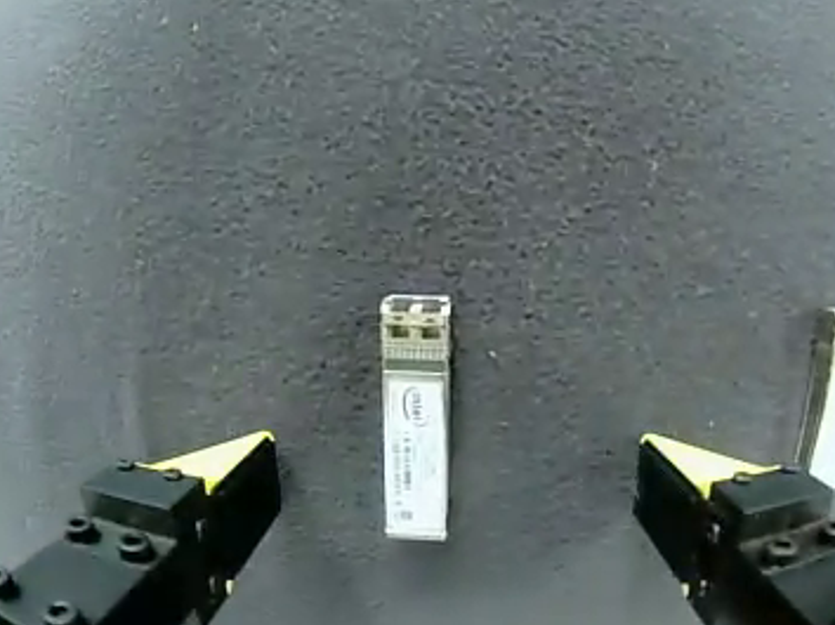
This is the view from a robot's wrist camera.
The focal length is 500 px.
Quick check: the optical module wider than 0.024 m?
No

